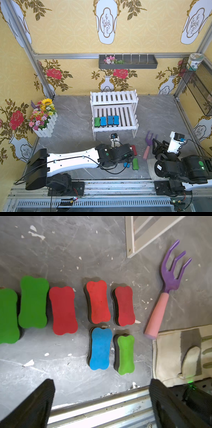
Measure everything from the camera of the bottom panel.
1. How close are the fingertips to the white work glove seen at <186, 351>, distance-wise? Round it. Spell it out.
Thirty-two centimetres.
